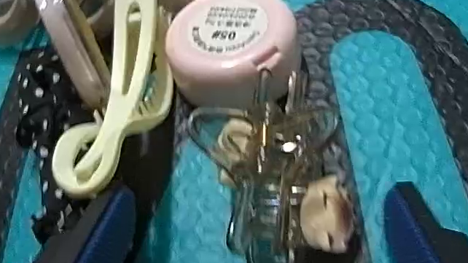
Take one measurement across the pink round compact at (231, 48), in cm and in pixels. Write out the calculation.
True span ≈ 4.5 cm
Edge pixels: (168, 56), (297, 40)
Span in the image = √((297 − 168)² + (56 − 40)²) = 130 px
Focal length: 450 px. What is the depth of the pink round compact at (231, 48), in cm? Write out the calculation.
Depth = focal length × true span ÷ span in the image = 450 × 4.5 ÷ 130 = 15.6 cm
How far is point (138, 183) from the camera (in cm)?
14.5
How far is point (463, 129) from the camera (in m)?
0.139
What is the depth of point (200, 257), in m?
0.124
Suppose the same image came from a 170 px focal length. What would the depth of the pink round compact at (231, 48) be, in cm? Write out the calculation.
Depth = focal length × true span ÷ span in the image = 170 × 4.5 ÷ 130 = 5.9 cm
